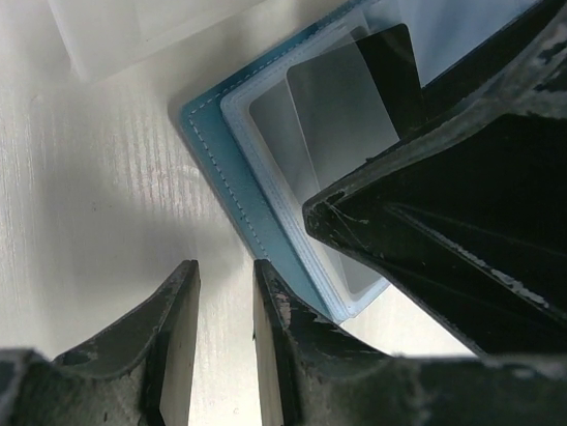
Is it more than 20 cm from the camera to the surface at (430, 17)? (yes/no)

no

